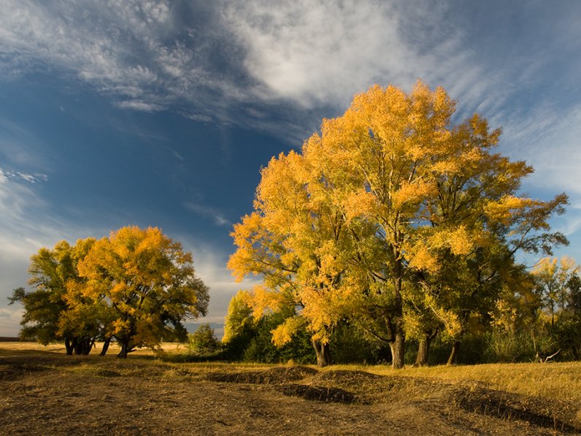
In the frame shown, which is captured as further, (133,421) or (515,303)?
(515,303)

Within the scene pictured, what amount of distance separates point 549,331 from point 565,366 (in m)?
17.3

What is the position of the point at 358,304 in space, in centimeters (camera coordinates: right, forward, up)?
(323, 1762, -409)

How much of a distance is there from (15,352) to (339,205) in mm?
33620

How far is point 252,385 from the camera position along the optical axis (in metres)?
11.8

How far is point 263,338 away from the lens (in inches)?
1198

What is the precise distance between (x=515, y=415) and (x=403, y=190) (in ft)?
30.5

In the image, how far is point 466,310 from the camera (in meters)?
20.0

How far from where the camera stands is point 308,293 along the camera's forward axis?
57.0ft

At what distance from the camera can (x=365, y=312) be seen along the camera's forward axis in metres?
18.4

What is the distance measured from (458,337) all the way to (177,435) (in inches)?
708

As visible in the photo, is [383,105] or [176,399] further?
[383,105]

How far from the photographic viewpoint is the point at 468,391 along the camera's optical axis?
9931 millimetres

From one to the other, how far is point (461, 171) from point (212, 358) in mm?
26181

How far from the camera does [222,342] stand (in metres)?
33.7

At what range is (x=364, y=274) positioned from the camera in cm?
1888

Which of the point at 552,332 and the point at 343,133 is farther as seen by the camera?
the point at 552,332

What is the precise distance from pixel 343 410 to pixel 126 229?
30435 mm

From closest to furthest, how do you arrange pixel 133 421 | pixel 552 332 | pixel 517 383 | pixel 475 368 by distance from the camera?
pixel 133 421 < pixel 517 383 < pixel 475 368 < pixel 552 332

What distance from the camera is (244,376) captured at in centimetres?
1338

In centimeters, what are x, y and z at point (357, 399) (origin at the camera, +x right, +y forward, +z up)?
(183, 1021, -498)

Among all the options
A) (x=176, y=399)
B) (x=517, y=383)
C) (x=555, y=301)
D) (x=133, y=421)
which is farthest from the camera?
(x=555, y=301)

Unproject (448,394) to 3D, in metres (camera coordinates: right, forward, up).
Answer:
(4.08, 9.65, -4.54)
